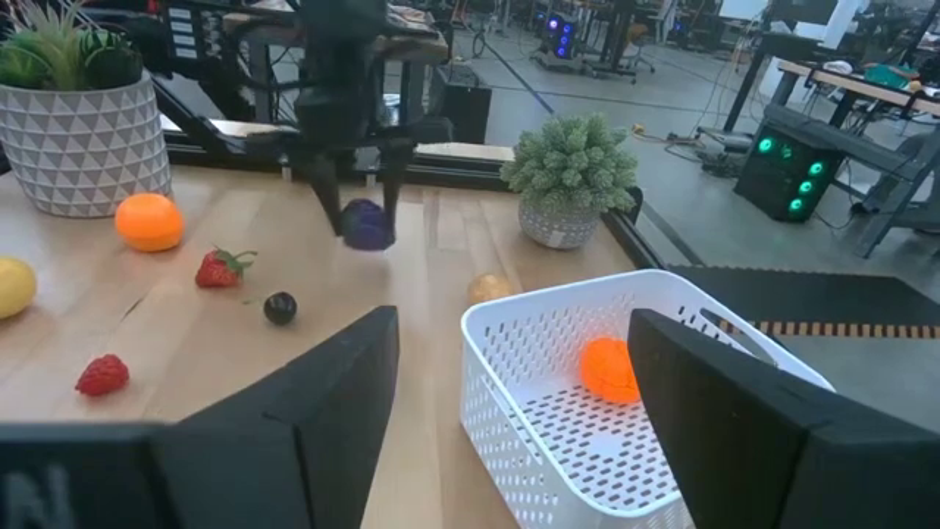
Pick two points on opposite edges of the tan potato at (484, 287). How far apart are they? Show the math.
Real span ≈ 3.8 cm
Edges: (467, 291), (509, 282)
Span in pixels = √((509 − 467)² + (291 − 282)²) = 43 px
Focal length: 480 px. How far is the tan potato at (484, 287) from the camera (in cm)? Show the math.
Distance = focal length × real span ÷ span in pixels = 480 × 3.8 ÷ 43 = 42.4 cm
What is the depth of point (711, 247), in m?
2.524
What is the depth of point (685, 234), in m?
2.624
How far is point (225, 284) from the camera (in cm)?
41.1
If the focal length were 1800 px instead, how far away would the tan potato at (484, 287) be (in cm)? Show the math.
Distance = focal length × real span ÷ span in pixels = 1800 × 3.8 ÷ 43 = 159.1 cm
